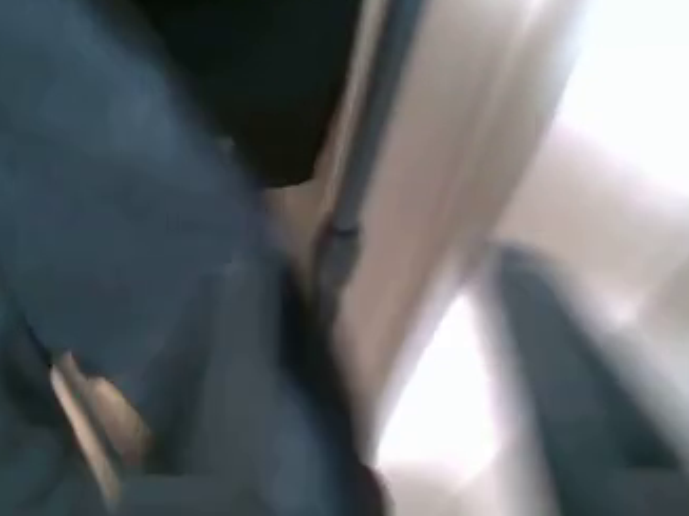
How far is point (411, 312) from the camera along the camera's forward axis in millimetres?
730

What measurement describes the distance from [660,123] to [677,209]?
55 millimetres

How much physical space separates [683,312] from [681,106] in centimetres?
14.1

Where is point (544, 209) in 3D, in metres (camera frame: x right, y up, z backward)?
(0.143, 0.035, -0.496)

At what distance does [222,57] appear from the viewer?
602mm

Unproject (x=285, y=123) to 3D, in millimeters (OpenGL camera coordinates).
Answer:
(-55, 122, -625)

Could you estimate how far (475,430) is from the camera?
779 millimetres

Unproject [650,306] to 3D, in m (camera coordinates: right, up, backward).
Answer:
(0.209, -0.033, -0.468)

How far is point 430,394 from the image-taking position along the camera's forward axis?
76.8cm

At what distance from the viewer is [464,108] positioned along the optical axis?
54.1cm

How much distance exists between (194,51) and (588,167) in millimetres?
347

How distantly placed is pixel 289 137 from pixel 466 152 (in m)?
0.17

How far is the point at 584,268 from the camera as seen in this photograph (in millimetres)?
500

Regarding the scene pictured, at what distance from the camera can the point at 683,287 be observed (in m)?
0.44

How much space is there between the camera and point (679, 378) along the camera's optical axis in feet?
1.54

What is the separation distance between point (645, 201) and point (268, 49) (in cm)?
32.8

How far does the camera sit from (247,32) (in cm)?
58.3
